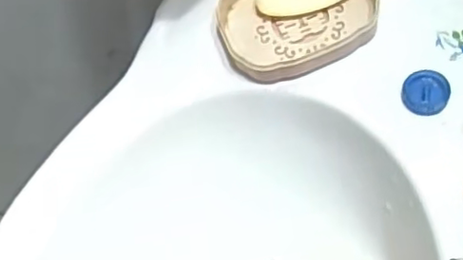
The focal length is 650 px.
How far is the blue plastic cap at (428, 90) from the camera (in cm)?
51.2
